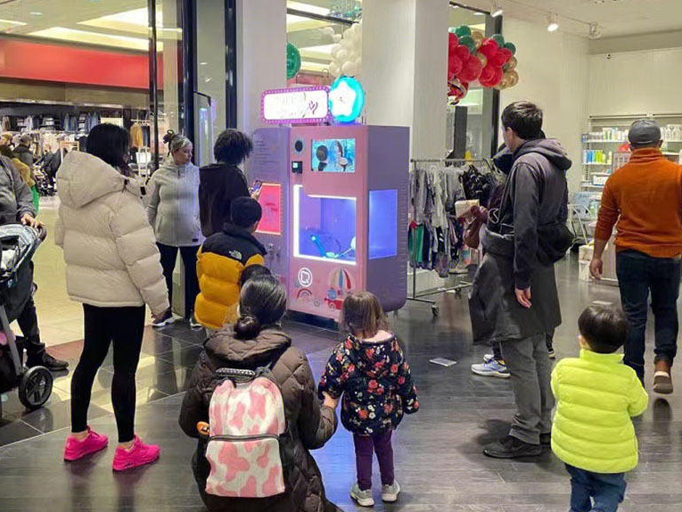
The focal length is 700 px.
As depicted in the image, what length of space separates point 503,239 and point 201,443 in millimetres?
1760

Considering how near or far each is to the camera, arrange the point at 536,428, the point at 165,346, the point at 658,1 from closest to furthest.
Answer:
the point at 536,428 → the point at 165,346 → the point at 658,1

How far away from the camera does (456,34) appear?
27.2 feet

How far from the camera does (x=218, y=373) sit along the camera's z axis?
2364mm

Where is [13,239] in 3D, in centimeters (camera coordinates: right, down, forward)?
(-185, -9, 391)

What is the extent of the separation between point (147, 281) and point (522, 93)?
858cm

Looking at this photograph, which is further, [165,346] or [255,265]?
[165,346]

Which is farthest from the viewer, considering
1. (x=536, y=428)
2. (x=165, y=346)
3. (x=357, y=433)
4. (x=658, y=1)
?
(x=658, y=1)

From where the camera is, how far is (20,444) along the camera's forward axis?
3574 mm

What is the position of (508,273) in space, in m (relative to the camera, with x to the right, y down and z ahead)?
(0.82, 0.09, 3.49)

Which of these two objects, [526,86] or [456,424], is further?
[526,86]

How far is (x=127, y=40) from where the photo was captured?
13.8 metres

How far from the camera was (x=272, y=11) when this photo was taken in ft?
20.9

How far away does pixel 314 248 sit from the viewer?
599 centimetres

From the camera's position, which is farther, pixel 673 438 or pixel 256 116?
pixel 256 116

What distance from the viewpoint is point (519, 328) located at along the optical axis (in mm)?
3460

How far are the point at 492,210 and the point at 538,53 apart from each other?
7.63m

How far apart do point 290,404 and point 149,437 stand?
1609 millimetres

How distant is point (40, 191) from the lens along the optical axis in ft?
43.9

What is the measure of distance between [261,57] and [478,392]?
3.59m

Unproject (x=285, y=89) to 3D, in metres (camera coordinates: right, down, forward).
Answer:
(-0.47, -1.41, 5.95)

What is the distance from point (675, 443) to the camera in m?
3.75

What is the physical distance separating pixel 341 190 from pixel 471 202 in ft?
5.49
